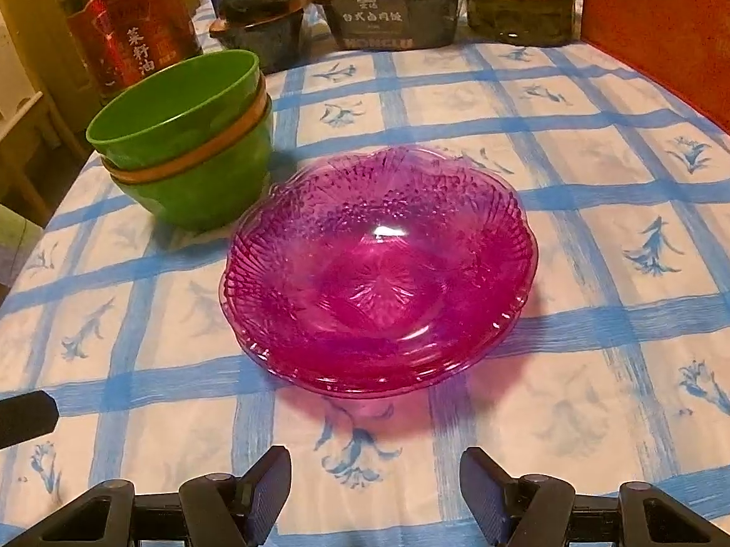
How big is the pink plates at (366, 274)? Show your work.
Physical size: about 18.2 cm
Edge pixels: (219, 295), (538, 251)
Apparent size = sqrt((538 - 219)^2 + (295 - 251)^2) = 322 px
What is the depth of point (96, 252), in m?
0.385
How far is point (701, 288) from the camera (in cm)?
26.5
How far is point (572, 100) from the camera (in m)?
0.408
